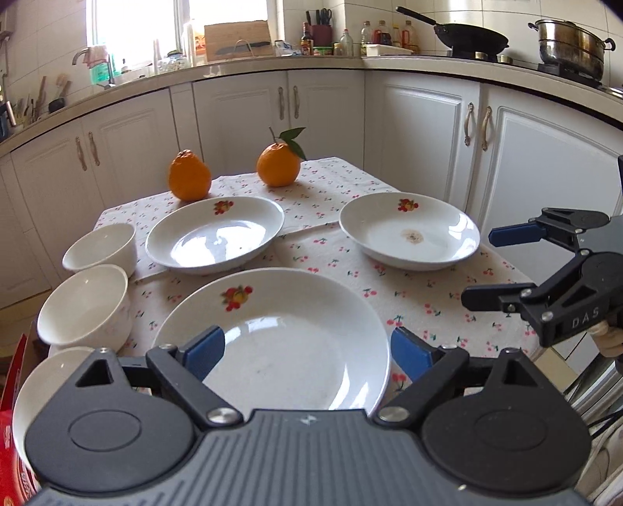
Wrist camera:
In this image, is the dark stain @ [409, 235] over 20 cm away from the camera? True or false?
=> True.
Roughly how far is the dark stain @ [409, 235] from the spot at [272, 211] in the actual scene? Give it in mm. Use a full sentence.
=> Measured in 3D, the distance from the dark stain @ [409, 235] to the spot at [272, 211] is 188 mm.
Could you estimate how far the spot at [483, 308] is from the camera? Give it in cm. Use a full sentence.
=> The depth of the spot at [483, 308] is 16.5 cm.
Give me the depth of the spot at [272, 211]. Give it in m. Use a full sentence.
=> The spot at [272, 211] is at a depth of 0.389 m.
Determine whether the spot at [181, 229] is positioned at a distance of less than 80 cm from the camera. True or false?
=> True.
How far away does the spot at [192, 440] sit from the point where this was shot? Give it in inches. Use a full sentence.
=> The camera is separated from the spot at [192, 440] by 1.9 in.
